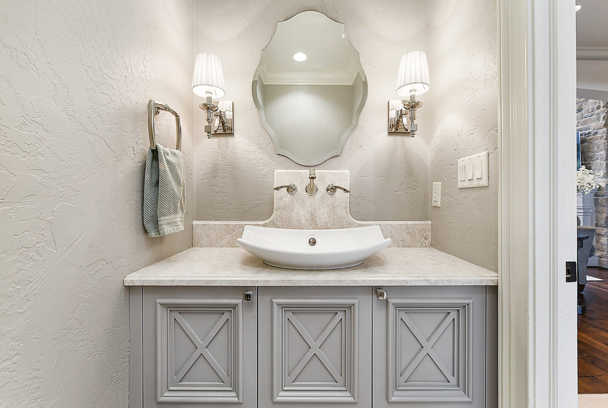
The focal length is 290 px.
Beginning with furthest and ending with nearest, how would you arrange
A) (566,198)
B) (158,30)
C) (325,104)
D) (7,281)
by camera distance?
1. (325,104)
2. (158,30)
3. (566,198)
4. (7,281)

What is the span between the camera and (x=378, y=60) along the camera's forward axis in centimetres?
153

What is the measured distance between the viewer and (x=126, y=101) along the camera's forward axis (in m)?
0.94

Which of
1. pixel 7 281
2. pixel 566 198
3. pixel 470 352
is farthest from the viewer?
pixel 470 352

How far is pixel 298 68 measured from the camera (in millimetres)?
1499

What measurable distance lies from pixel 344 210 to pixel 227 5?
1.25 meters

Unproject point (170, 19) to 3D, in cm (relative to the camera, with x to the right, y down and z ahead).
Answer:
(-58, -80, 124)

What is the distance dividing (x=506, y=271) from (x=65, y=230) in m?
1.23

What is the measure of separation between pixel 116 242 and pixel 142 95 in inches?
20.8

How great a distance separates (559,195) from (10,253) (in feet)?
4.29

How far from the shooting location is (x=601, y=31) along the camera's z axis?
225 centimetres

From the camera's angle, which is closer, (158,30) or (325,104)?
(158,30)

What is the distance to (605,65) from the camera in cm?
255

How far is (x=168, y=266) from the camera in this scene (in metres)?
1.06

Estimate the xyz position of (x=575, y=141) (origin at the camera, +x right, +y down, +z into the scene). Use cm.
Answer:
(74, -17, 78)

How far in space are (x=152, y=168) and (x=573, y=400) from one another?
1.49m

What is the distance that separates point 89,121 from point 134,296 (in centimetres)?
55

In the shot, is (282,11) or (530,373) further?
(282,11)

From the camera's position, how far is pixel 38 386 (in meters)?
0.62

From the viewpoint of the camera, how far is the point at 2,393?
54 cm

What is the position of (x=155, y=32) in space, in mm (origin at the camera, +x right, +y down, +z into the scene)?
(-577, -668, 1117)

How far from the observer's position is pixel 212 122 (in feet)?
4.55

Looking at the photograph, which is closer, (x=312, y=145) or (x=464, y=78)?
(x=464, y=78)
